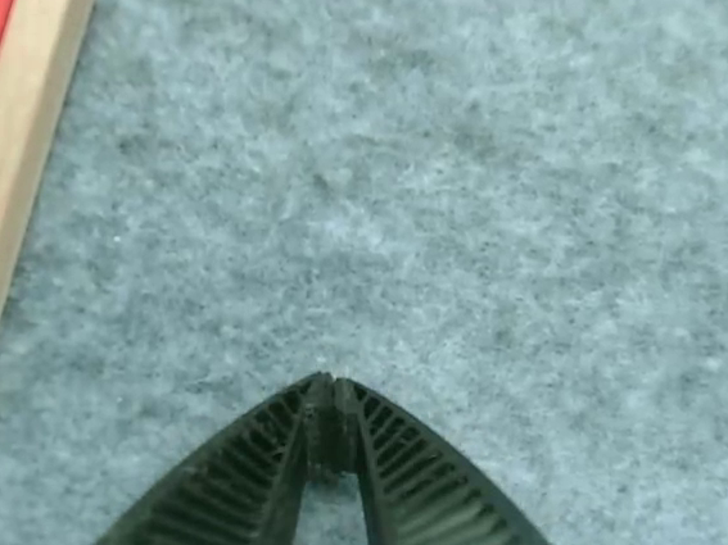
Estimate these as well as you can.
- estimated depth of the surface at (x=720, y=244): 13 cm.
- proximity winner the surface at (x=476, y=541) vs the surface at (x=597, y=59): The surface at (x=476, y=541).
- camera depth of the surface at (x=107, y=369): 12 cm.
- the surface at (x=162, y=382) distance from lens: 12 cm.
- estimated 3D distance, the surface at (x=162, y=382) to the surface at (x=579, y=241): 9 cm.
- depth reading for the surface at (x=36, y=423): 12 cm.
